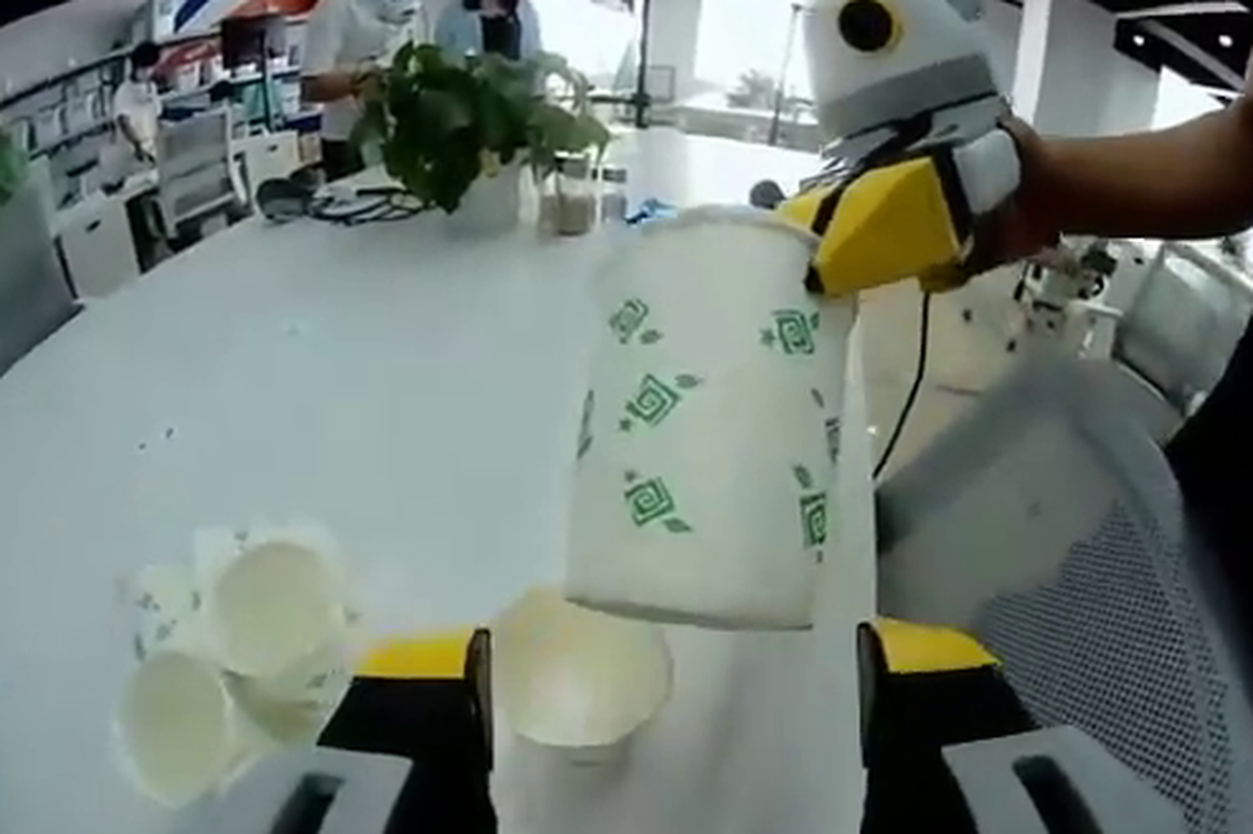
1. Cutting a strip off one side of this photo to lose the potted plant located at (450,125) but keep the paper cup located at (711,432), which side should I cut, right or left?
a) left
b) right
a) left
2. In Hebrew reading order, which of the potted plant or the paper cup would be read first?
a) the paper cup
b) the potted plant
a) the paper cup
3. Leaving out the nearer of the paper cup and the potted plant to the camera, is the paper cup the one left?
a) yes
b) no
b) no
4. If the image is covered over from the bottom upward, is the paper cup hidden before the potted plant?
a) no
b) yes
b) yes
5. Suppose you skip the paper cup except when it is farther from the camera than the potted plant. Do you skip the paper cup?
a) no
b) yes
b) yes
